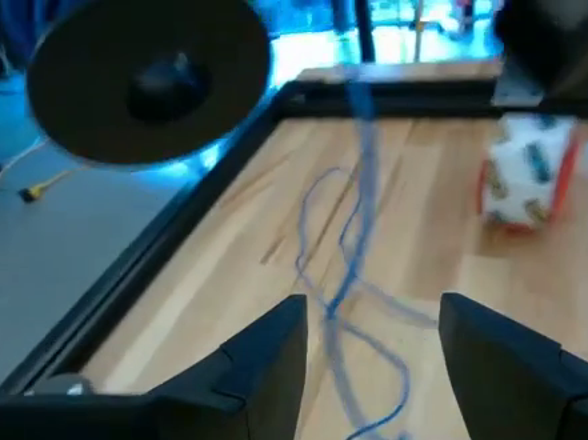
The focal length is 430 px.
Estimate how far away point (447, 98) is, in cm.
53.0
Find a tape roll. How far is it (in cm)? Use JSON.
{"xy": [150, 72], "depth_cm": 10.7}
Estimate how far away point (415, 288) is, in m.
0.345
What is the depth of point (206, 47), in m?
0.111
